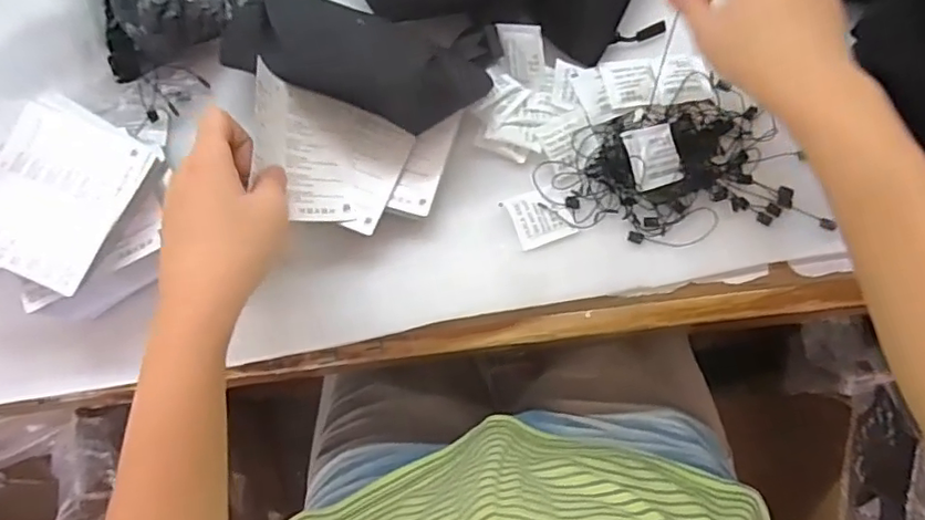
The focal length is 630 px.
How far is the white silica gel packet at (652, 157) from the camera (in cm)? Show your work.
Edges: (643, 127), (661, 188)
Actual size ~ 4.4 cm
Size in pixels = sqrt((661 - 643)**2 + (188 - 127)**2) = 64 px
Distance = focal length * actual size / size in pixels = 630 * 4.4 / 64 = 43.3 cm
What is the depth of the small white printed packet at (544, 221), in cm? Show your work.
Edges: (527, 192), (552, 243)
Actual size ~ 3.9 cm
Size in pixels = sqrt((552 - 527)**2 + (243 - 192)**2) = 57 px
Distance = focal length * actual size / size in pixels = 630 * 3.9 / 57 = 43.1 cm
